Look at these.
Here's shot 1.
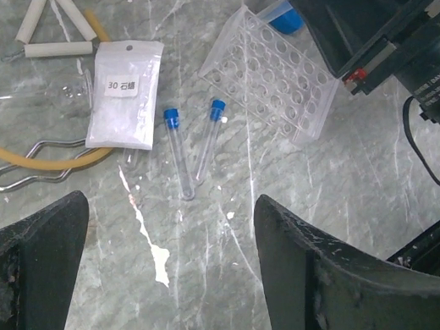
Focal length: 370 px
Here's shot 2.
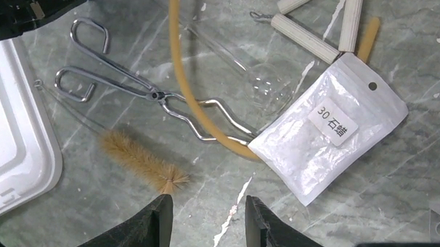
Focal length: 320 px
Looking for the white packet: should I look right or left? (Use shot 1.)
Left.
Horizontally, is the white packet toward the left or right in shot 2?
Right.
